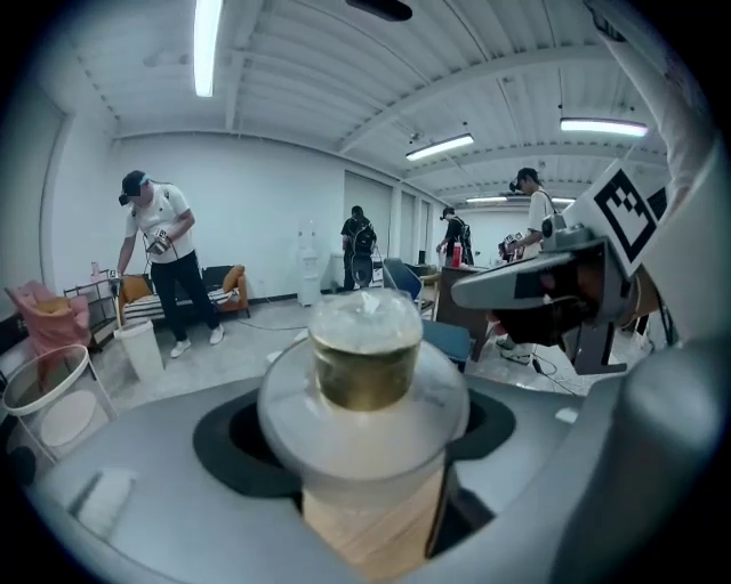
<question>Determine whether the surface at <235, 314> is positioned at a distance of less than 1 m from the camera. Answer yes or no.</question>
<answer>no</answer>
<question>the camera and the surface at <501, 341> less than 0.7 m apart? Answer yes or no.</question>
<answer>no</answer>
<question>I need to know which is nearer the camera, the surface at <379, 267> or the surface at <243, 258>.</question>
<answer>surface at <243, 258></answer>
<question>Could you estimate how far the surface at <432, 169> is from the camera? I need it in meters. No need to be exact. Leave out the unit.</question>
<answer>3.4</answer>
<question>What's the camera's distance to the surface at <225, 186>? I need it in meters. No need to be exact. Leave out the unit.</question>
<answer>1.9</answer>
